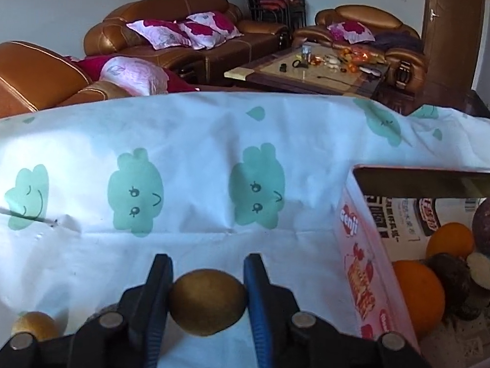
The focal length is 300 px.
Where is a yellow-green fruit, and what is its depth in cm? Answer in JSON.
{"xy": [206, 300], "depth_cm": 9.8}
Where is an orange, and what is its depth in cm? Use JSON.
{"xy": [421, 289], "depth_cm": 11.6}
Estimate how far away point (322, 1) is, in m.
3.371
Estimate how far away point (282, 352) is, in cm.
7.0
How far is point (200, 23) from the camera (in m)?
2.521
